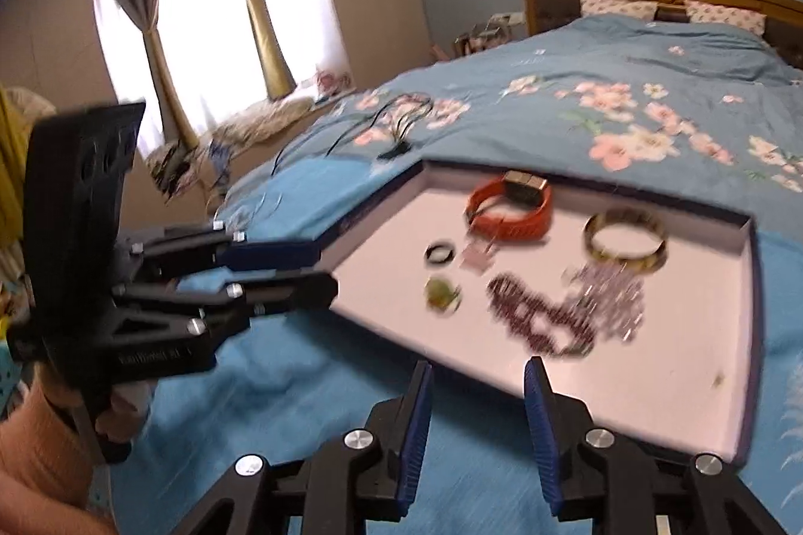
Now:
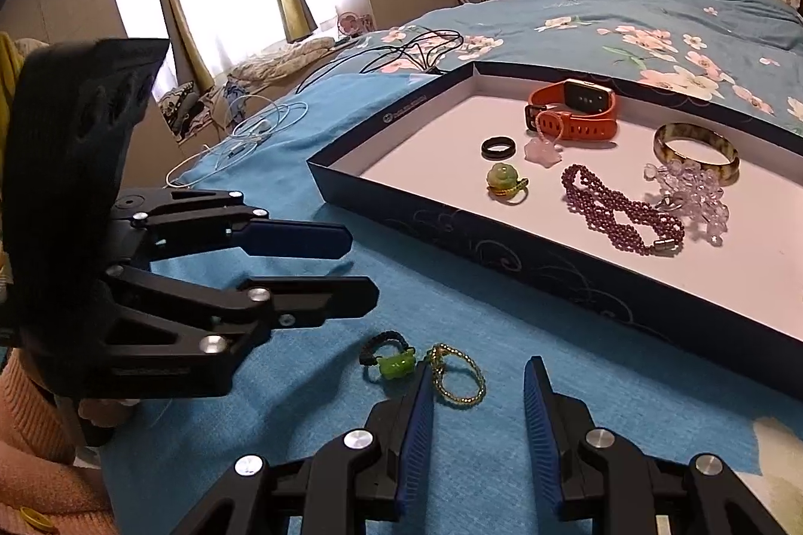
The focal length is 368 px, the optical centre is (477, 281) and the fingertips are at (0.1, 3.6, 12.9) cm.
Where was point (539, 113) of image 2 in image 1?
[474, 219]
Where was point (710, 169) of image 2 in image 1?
[629, 264]
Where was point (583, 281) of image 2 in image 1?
[494, 394]
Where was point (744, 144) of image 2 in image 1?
[676, 222]
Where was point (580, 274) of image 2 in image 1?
[492, 388]
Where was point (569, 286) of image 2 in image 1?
[484, 395]
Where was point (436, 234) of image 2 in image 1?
[378, 349]
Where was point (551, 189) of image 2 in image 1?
[479, 299]
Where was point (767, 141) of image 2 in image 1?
[699, 217]
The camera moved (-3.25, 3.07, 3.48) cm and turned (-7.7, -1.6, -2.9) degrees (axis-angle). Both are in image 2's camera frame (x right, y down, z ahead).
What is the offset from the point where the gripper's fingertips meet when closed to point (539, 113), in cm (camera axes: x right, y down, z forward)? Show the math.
Match in image 1: (474, 219)
Lens distortion: too large to triangulate
Depth by eye ≈ 22.8 cm
Right of the camera ≈ 4.2 cm
Down from the camera ≈ -11.3 cm
Offset = (right, down, depth) - fingertips = (4.2, -11.3, 22.8) - (0.1, 3.6, 12.9) = (4.1, -14.9, 9.9) cm
Between the fingers? no
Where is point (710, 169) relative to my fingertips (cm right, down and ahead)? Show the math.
Match in image 1: (629, 264)
Lens distortion: too large to triangulate
Depth by eye ≈ 18.1 cm
Right of the camera ≈ 14.0 cm
Down from the camera ≈ -6.7 cm
Offset = (right, down, depth) - fingertips = (14.0, -6.7, 18.1) - (0.1, 3.6, 12.9) = (13.9, -10.3, 5.2) cm
Between the fingers? no
